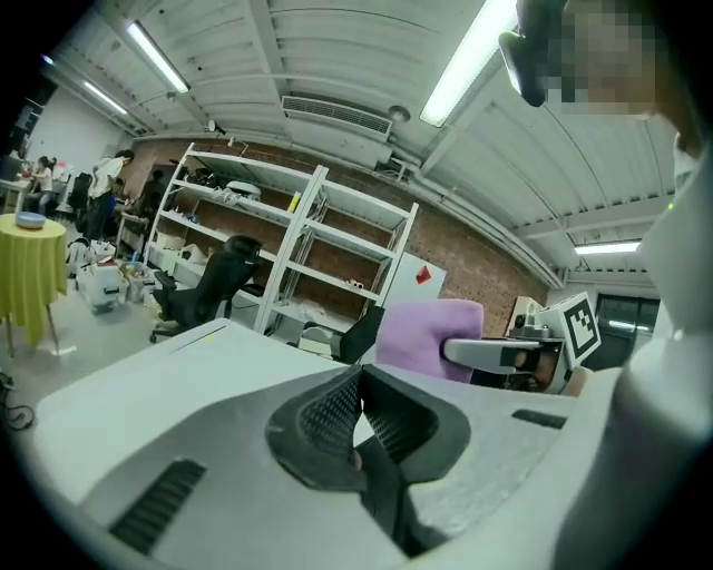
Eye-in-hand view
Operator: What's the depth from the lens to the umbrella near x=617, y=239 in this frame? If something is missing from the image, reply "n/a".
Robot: n/a
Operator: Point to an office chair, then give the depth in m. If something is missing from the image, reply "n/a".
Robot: x=213, y=284, 0.89 m
